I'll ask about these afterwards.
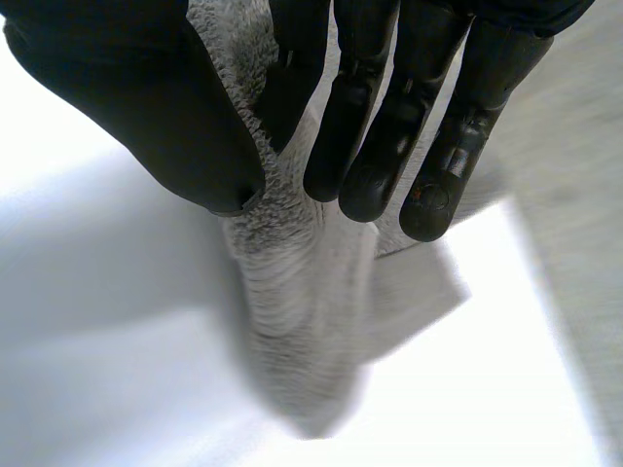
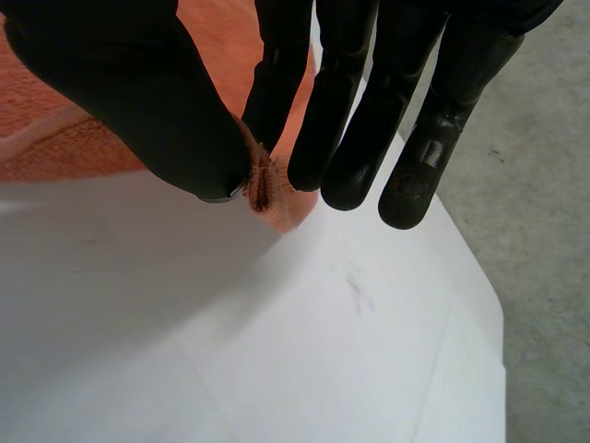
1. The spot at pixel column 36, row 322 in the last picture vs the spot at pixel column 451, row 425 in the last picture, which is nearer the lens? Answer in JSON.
{"result": "spot at pixel column 36, row 322 in the last picture"}
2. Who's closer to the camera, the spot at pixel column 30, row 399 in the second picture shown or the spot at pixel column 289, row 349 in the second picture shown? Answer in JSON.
{"result": "spot at pixel column 30, row 399 in the second picture shown"}
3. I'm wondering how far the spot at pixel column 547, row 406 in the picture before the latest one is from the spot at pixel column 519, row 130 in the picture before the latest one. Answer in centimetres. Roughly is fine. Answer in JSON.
{"result_cm": 39}
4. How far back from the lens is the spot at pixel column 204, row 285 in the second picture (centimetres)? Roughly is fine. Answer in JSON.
{"result_cm": 19}
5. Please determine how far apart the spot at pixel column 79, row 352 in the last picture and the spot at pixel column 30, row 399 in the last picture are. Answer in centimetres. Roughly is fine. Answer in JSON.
{"result_cm": 2}
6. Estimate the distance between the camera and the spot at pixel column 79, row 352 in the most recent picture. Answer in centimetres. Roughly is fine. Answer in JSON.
{"result_cm": 14}
